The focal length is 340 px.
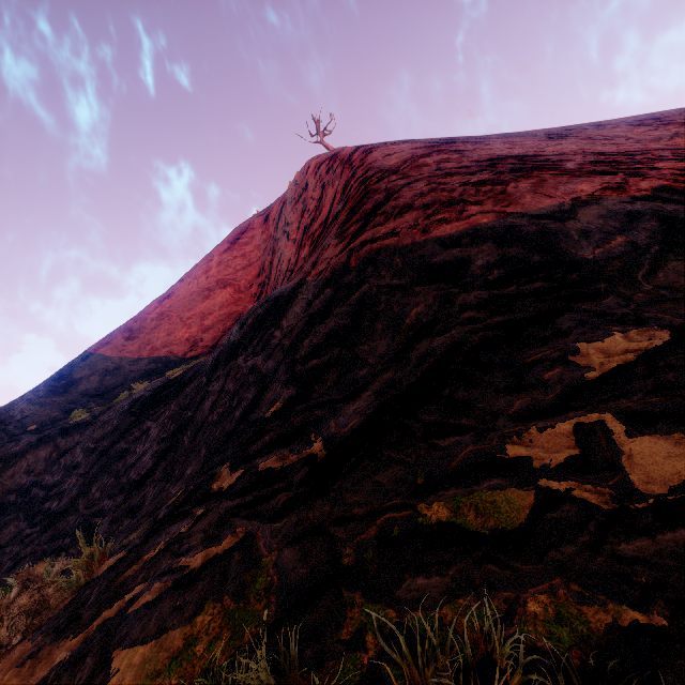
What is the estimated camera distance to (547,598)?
3.96ft

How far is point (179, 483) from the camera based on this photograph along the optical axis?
16.0 feet

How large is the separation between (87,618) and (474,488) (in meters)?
3.08

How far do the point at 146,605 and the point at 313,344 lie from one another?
3.02 meters

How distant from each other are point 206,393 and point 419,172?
19.4 feet

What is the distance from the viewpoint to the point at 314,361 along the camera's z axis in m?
4.32

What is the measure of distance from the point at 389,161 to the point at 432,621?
318 inches

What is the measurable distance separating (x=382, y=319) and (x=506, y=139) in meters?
7.76

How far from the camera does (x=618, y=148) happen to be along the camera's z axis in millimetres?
7059

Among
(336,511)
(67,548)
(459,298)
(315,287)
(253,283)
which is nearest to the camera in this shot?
(336,511)

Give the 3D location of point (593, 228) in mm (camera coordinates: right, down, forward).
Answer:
(2830, -1285, 3861)

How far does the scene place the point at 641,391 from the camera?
73.5 inches

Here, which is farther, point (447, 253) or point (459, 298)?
point (447, 253)

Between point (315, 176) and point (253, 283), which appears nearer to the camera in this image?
point (315, 176)

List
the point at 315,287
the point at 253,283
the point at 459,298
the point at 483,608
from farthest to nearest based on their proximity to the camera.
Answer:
1. the point at 253,283
2. the point at 315,287
3. the point at 459,298
4. the point at 483,608

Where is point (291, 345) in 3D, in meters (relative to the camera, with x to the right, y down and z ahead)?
(-0.74, 0.04, 5.01)

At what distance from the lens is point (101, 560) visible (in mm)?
3881

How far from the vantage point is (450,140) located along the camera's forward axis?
29.4ft

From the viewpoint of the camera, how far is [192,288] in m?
15.1

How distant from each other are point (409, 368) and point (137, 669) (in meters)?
2.66

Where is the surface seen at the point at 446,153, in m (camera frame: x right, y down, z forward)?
(2.19, -3.96, 7.18)

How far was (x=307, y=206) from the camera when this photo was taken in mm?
10680

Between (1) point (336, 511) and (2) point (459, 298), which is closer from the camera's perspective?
(1) point (336, 511)
